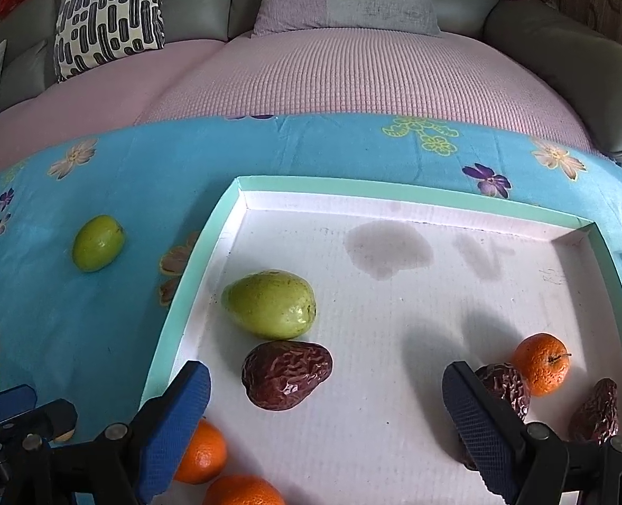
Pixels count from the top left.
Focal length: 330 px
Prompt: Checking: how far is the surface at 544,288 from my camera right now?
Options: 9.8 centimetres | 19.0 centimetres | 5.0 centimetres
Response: 19.0 centimetres

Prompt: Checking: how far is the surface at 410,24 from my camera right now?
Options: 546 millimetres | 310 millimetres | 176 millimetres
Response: 546 millimetres

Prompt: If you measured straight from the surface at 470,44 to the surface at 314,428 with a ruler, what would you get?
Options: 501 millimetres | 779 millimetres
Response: 779 millimetres

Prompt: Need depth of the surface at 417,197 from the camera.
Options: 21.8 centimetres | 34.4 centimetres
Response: 21.8 centimetres

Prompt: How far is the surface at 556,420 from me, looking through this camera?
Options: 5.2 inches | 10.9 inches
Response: 5.2 inches

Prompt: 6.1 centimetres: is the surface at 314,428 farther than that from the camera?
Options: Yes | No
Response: Yes

